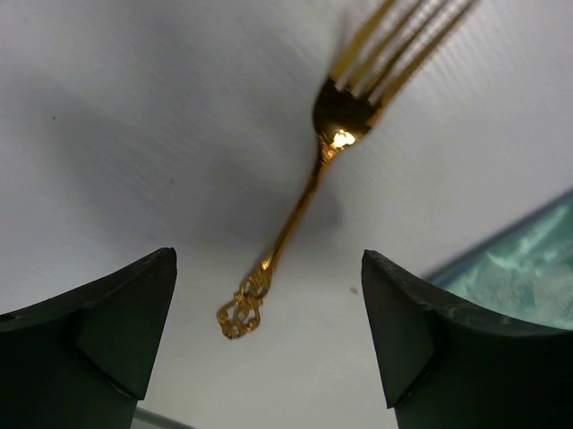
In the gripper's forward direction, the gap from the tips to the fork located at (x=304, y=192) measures 1 inch.
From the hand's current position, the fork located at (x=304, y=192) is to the right.
